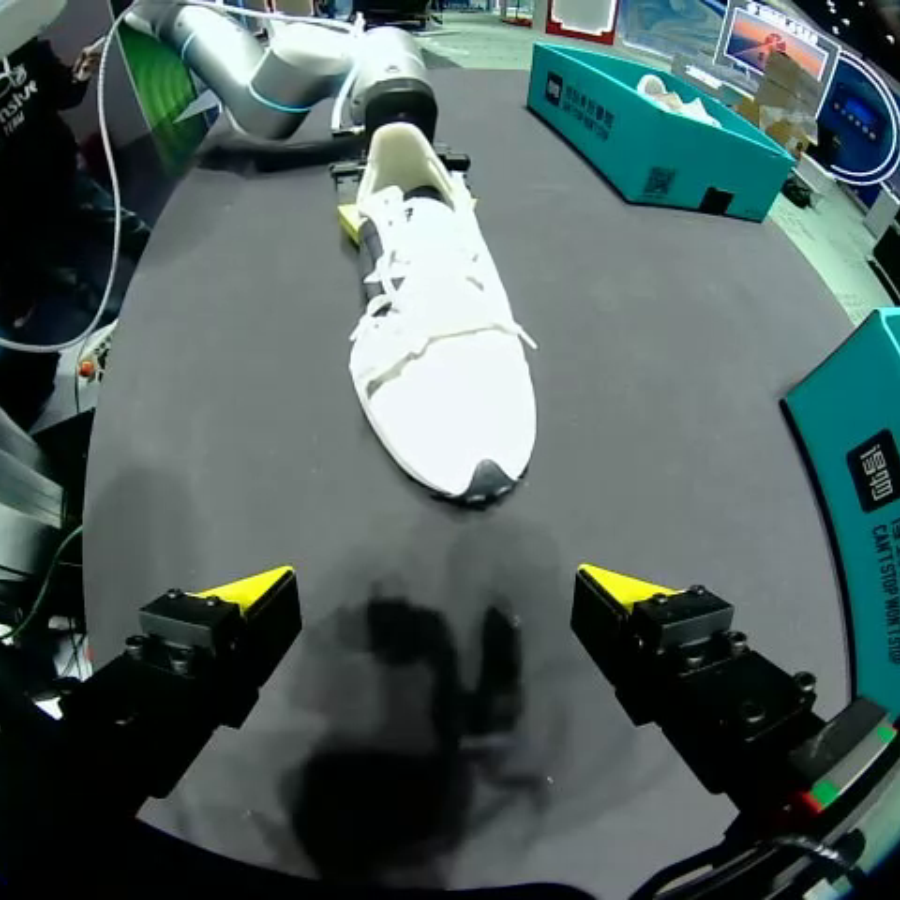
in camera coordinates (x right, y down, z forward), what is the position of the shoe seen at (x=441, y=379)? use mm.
(3, -27, 207)
